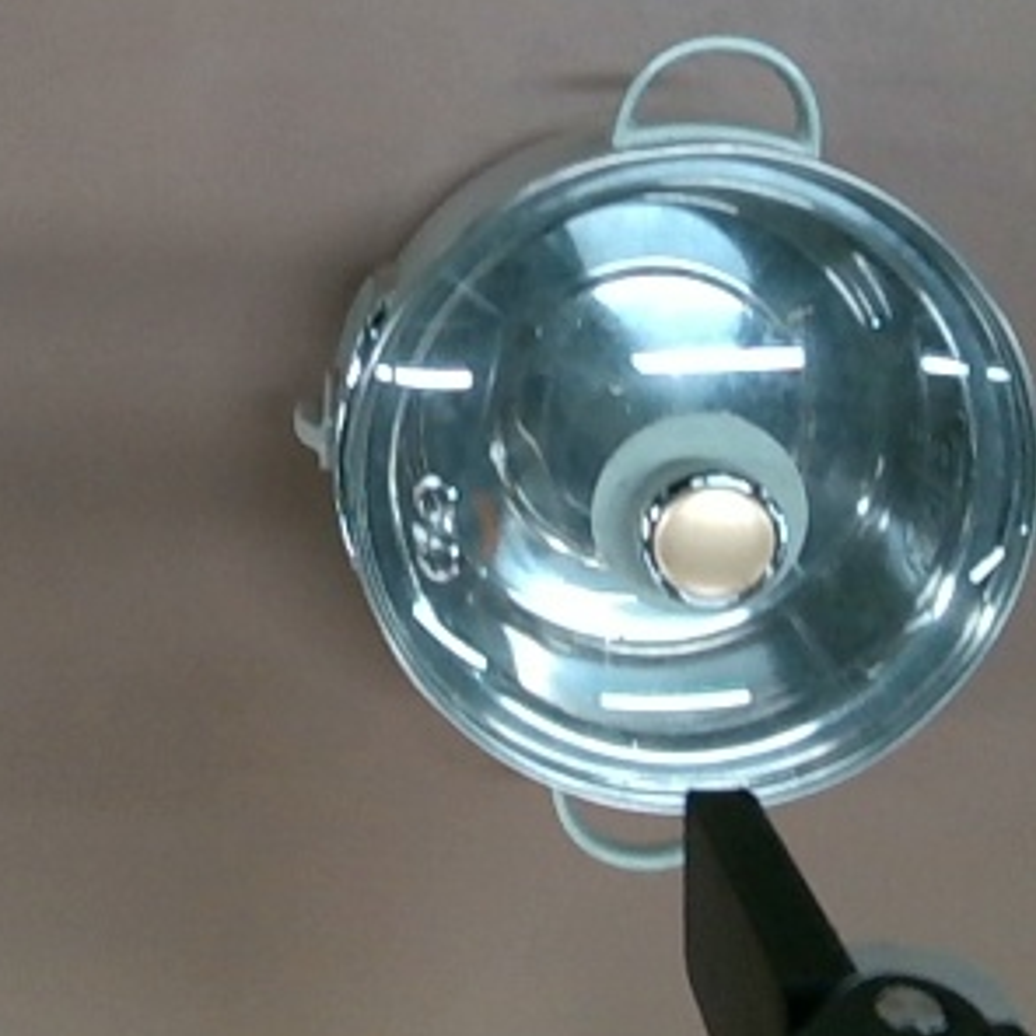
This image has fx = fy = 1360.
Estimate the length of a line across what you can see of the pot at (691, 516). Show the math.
Physical span: about 24.1 cm
Opposite edges: (423, 687), (941, 242)
Apparent span = sqrt((941 - 423)^2 + (687 - 242)^2) = 683 px
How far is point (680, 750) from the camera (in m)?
0.512
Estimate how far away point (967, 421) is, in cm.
48.4
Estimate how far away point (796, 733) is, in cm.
51.0
